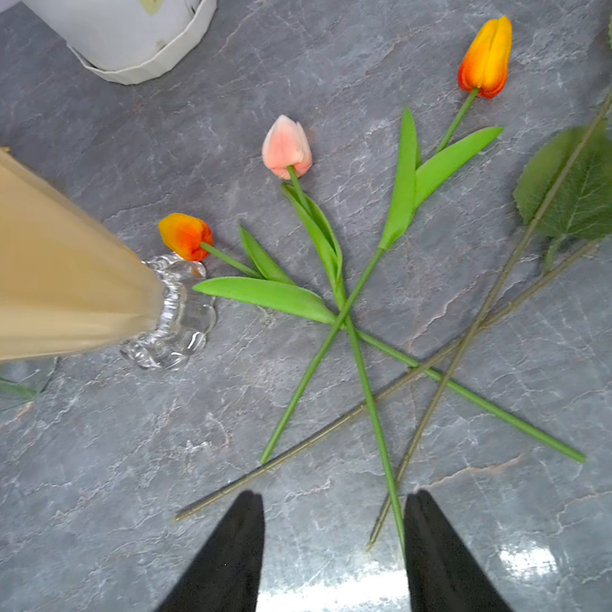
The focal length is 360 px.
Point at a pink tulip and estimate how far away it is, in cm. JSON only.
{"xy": [287, 146], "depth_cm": 26.6}
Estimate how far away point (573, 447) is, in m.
0.217
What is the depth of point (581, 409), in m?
0.220
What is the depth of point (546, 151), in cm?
23.9
